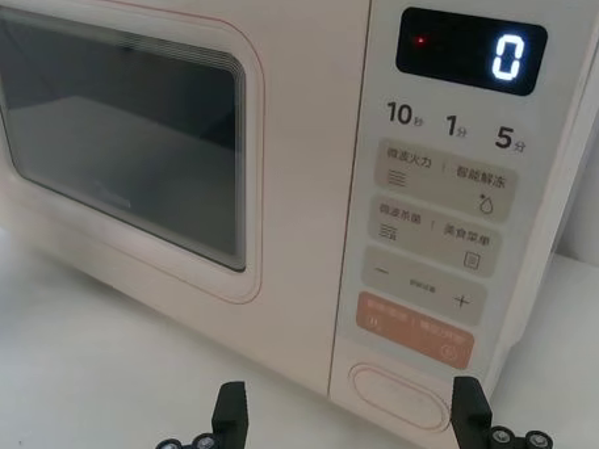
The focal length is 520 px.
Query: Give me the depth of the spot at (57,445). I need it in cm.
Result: 29.0 cm.
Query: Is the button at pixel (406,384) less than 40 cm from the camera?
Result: Yep.
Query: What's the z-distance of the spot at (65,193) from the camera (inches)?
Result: 15.1 in.
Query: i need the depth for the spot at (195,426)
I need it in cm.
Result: 30.4 cm.
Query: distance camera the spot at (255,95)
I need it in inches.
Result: 9.7 in.
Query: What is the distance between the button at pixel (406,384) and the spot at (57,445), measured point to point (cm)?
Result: 19.4 cm.
